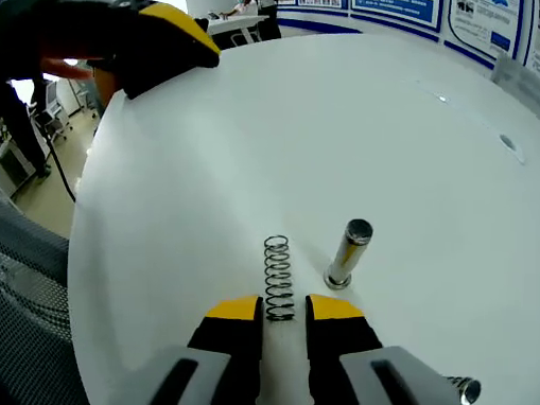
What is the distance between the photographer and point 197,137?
9.55 inches

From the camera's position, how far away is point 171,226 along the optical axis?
167 millimetres

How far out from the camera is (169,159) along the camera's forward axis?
0.223m

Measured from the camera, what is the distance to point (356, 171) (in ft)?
0.605

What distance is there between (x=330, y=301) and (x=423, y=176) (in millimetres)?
156

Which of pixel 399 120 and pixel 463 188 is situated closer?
pixel 463 188

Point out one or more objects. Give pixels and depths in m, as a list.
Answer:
- spring [277, 279]: 0.133 m
- upright pin [348, 252]: 0.091 m

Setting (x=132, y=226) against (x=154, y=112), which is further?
(x=154, y=112)

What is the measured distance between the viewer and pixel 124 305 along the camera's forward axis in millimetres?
125

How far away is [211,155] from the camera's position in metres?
0.217

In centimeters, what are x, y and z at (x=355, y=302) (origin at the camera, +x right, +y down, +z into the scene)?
(5.0, 6.1, 11.8)

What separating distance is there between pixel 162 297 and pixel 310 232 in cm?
11.2

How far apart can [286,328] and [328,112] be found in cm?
23.4

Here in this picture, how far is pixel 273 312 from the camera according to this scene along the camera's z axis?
11.9cm

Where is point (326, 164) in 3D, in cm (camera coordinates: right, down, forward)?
(5.0, -3.3, 19.3)

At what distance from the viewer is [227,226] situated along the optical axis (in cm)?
16.2

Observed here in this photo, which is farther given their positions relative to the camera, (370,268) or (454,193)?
(454,193)

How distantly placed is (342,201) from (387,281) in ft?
0.229
